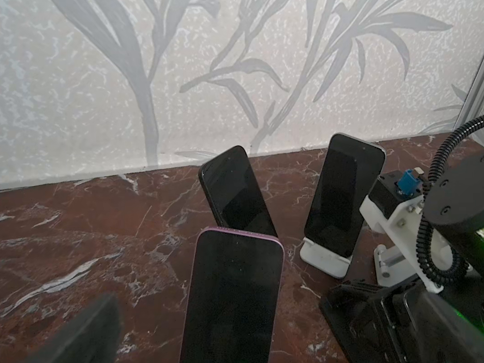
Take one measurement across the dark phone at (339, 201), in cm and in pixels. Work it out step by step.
True size ≈ 14.4 cm
Opposite edges: (324, 247), (361, 140)
Size in the image = √((361 − 324)² + (247 − 140)²) = 113 px
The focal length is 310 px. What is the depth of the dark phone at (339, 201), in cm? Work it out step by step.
Distance from the camera = focal length × true size ÷ size in the image = 310 × 14.4 ÷ 113 = 39.5 cm
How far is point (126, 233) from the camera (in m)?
0.43
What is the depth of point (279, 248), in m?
0.24
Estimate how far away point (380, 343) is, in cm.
25.3
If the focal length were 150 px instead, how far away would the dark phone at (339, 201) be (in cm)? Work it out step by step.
Distance from the camera = focal length × true size ÷ size in the image = 150 × 14.4 ÷ 113 = 19.1 cm
